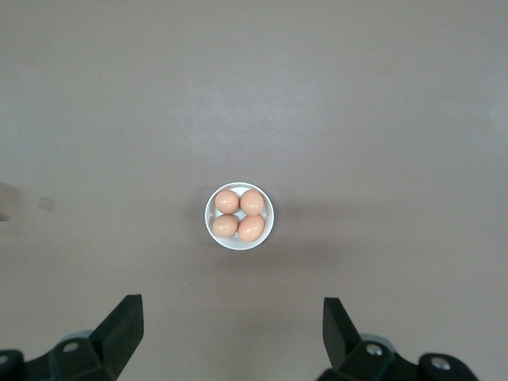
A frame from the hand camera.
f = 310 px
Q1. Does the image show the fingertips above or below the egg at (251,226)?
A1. In the image, the fingertips are below the egg at (251,226).

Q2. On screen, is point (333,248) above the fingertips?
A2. Yes.

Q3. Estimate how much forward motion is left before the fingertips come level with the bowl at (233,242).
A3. 375 mm along the approach axis.

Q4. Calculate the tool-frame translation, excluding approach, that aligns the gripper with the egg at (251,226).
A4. Go 6 mm right and 42 mm down.

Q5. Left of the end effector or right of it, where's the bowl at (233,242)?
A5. Left, I think.

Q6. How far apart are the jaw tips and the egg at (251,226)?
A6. It measures 365 mm.

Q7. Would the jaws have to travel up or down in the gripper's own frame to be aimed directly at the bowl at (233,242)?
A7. It's down in the gripper's frame.

